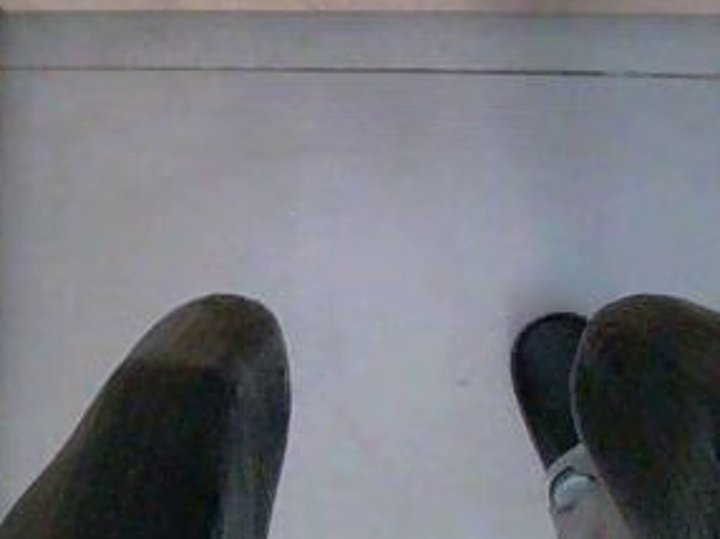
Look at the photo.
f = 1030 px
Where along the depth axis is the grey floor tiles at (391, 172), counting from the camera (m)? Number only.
0.685
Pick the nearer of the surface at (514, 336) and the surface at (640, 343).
surface at (640, 343)
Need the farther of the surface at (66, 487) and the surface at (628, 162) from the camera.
surface at (628, 162)
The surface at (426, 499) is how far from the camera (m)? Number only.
0.693
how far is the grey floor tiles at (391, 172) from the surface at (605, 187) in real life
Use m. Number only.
0.142
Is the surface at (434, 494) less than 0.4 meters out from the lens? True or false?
False.
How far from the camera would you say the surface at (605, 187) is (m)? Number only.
0.670
